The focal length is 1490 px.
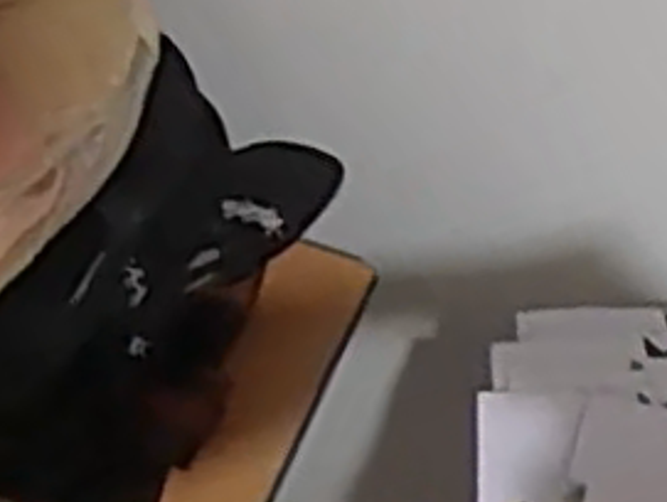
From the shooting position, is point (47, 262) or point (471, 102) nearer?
point (47, 262)

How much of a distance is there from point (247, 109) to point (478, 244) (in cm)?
18.8

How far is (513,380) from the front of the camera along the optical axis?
90.0 cm

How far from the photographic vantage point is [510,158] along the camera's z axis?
38.88 inches

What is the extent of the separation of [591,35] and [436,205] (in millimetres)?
198

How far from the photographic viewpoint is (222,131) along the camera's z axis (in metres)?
1.028

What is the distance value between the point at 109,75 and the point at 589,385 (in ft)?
1.098

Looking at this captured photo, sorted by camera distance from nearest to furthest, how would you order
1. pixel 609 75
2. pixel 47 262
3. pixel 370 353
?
pixel 47 262 < pixel 609 75 < pixel 370 353

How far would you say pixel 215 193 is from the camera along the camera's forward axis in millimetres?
966

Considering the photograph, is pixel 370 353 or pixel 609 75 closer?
pixel 609 75

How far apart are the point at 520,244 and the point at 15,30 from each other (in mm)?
411

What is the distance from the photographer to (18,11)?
76.9cm

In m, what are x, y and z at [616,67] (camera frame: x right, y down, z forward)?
(0.173, -0.112, 0.899)

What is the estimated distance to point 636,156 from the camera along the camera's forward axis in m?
0.942

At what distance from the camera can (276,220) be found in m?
0.940

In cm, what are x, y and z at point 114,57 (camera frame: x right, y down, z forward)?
(-12.0, -10.6, 82.6)

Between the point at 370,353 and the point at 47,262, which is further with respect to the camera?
the point at 370,353

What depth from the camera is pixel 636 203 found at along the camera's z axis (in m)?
0.966

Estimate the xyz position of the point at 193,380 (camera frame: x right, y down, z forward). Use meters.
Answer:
(-0.087, 0.080, 0.932)

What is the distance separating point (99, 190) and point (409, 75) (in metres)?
0.240

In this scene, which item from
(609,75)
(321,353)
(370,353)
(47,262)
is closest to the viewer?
(47,262)

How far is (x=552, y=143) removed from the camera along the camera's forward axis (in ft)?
3.167

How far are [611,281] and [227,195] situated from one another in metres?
0.270
